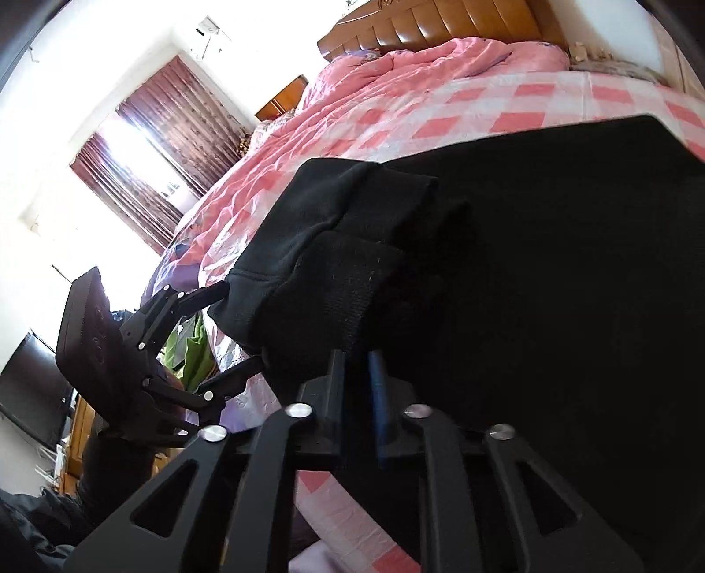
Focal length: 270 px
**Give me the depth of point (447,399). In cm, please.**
Roughly 11.8 cm

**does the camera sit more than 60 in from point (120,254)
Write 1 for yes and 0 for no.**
1

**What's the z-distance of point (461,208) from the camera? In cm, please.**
Roughly 15.7 cm

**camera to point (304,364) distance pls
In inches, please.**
Roughly 6.2 in

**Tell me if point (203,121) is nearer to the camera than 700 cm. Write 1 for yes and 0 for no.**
1

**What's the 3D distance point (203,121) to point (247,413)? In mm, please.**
Roughly 4529 mm

